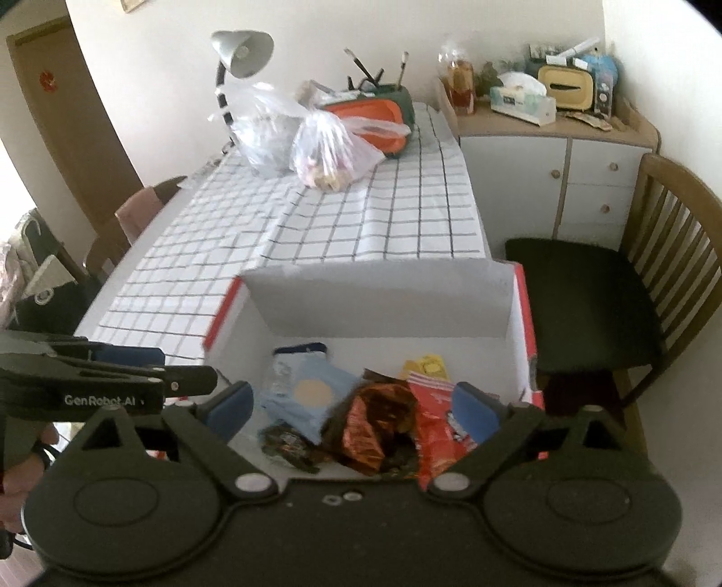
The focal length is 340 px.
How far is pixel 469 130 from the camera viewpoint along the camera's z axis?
2.209ft

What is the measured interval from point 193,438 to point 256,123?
773 millimetres

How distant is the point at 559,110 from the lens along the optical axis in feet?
2.261

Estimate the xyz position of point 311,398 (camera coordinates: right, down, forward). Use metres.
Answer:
(-0.040, 0.084, 0.300)

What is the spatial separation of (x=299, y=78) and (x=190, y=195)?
1.673ft

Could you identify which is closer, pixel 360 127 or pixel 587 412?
pixel 587 412

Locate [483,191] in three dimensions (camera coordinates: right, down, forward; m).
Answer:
(0.329, -0.296, 0.777)

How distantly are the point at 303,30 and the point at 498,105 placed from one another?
2.039 ft

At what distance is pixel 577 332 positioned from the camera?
0.645m

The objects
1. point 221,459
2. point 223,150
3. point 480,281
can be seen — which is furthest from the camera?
point 223,150

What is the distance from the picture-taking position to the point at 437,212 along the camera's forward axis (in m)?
0.512

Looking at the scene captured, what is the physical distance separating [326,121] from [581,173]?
0.647 meters

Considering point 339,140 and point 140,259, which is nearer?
point 339,140

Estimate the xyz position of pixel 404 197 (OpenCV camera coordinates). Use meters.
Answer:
(0.086, -0.190, 0.557)

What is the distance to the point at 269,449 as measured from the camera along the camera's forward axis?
11.43 inches

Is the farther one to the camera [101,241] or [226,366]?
[101,241]

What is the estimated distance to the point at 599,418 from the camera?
0.069 metres

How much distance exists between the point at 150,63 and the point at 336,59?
69.0cm

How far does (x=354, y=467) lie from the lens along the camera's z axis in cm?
24.7

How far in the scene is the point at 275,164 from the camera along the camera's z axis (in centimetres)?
71.7

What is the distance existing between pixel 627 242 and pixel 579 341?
0.429 m

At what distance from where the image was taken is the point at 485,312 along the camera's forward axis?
1.028 feet

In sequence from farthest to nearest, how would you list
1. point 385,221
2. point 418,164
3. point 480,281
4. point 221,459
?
1. point 418,164
2. point 385,221
3. point 480,281
4. point 221,459
